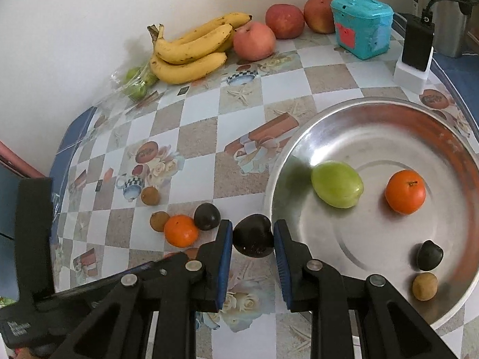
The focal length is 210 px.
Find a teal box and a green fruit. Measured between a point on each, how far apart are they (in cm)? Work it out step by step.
Teal box: at (362, 26), depth: about 20.7 cm
Green fruit: at (336, 184), depth: about 16.6 cm
Gap across the image: about 22.5 cm
Depth gap = 20.7 - 16.6 = 4.1 cm
Total distance = sqrt(gap across the image^2 + depth gap^2) = sqrt(22.5^2 + 4.1^2) = 22.9 cm
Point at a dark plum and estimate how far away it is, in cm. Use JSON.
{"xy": [253, 236], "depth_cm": 11.8}
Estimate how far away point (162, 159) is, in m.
0.294
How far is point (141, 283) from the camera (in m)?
0.065
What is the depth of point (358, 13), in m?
0.194
